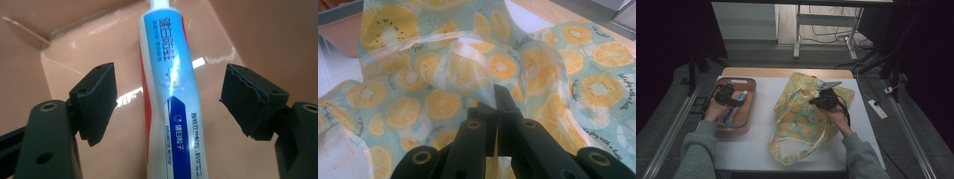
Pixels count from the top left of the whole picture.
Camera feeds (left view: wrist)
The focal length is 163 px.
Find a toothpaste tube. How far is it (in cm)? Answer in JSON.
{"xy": [169, 93], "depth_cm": 10.3}
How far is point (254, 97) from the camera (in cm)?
8.1
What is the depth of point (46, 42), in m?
0.154
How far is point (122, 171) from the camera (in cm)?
13.5
